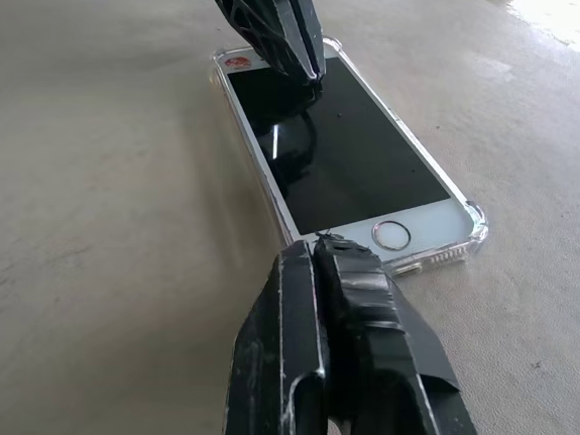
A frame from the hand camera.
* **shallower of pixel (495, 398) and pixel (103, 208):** pixel (495, 398)
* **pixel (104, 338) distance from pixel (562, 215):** 13.8 cm
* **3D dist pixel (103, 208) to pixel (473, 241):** 10.6 cm
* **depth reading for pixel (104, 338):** 9.0 cm
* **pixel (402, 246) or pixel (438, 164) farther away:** pixel (438, 164)
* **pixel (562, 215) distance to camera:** 12.9 cm
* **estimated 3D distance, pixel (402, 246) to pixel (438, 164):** 4.0 cm
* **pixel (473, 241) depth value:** 11.2 cm
